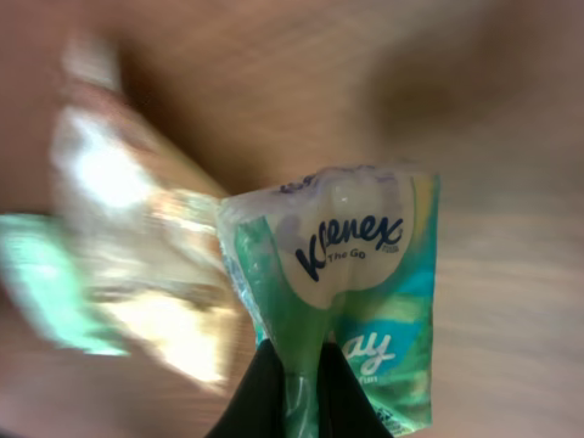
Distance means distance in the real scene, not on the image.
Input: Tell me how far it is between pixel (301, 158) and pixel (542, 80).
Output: About 4.0 inches.
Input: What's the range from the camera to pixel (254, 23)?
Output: That's 6.5 inches.
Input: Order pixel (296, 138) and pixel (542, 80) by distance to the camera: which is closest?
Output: That would be pixel (542, 80).
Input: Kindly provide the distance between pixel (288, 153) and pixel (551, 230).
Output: It's about 4.6 inches.
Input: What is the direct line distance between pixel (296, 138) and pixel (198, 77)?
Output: Around 2.2 inches.
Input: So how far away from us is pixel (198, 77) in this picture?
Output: Roughly 7.4 inches.
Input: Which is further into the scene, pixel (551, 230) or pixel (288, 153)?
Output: I'd go with pixel (288, 153).
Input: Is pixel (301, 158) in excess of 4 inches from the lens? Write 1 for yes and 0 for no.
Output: 1
